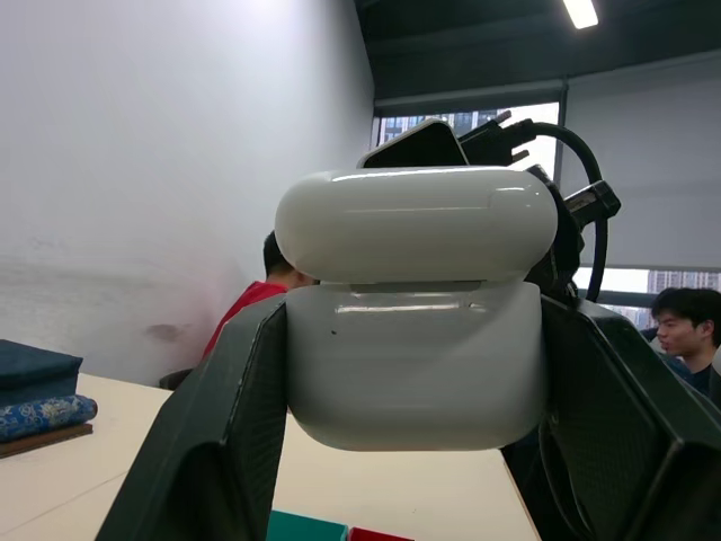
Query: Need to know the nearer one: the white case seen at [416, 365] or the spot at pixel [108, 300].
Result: the white case seen at [416, 365]
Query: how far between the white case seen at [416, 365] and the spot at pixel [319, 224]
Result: 3.2 cm
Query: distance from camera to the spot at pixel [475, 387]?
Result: 8.0 cm
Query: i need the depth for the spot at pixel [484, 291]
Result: 8.6 cm
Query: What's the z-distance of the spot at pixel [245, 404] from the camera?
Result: 6.5 cm
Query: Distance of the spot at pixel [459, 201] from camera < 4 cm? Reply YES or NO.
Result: NO
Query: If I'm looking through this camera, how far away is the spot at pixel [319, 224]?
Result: 8.1 cm
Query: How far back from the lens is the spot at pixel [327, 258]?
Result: 8.3 cm
